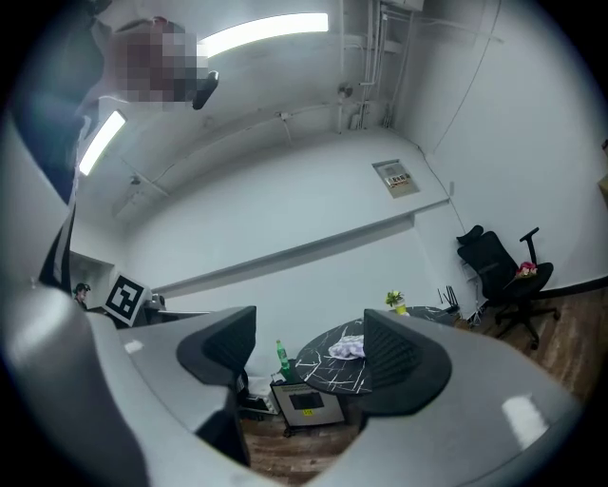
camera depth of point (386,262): 1.36 meters
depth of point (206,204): 1.64 meters
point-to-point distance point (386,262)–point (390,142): 1.75 meters
